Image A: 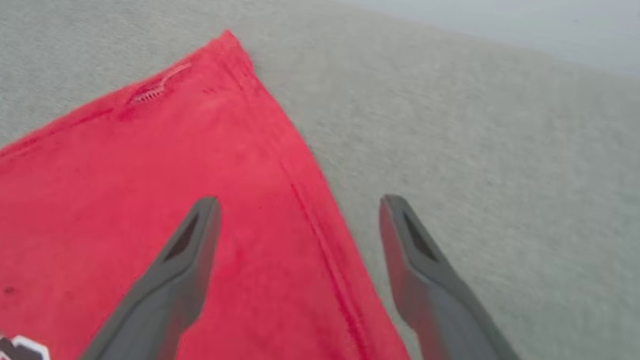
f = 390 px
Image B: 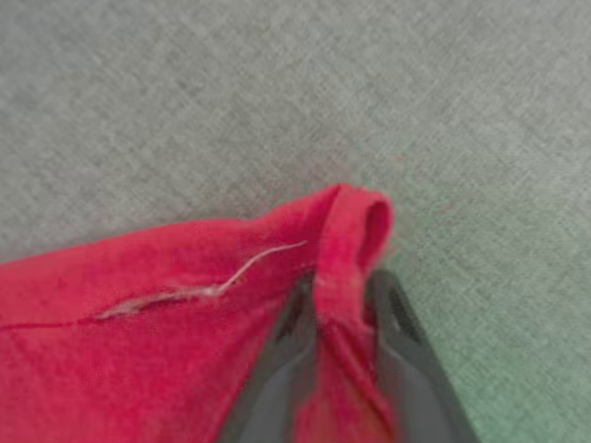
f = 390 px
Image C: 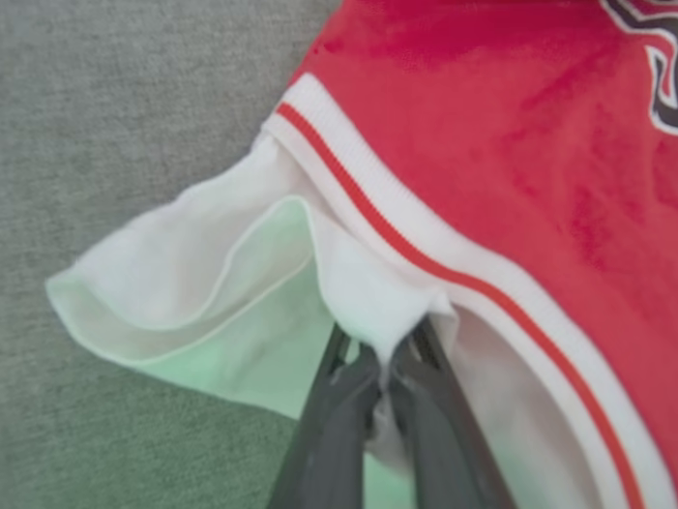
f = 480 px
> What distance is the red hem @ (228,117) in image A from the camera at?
25.4 cm.
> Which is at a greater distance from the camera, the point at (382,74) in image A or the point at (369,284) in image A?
The point at (382,74) in image A.
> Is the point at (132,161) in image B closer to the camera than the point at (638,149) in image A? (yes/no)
Yes.
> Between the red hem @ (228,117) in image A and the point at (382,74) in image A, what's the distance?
11.3 cm.
